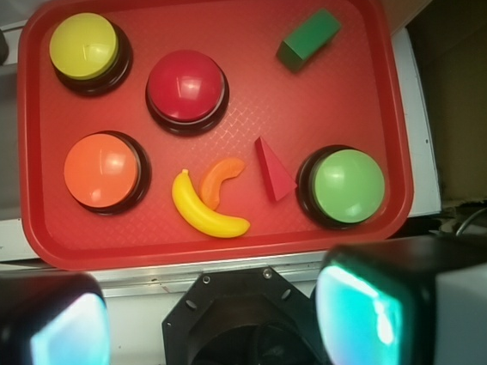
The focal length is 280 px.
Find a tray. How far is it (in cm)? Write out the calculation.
Pixel: (342, 100)
Edge pixels: (19, 135), (400, 104)
Span in pixels = √((400 − 19)² + (135 − 104)²) = 382 px
Actual span ≈ 40.2 cm
Distance from the camera = focal length × actual span / span in pixels = 280 × 40.2 / 382 = 29.5 cm
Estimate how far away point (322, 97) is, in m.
0.303
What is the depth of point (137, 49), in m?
0.303
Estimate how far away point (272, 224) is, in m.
0.293
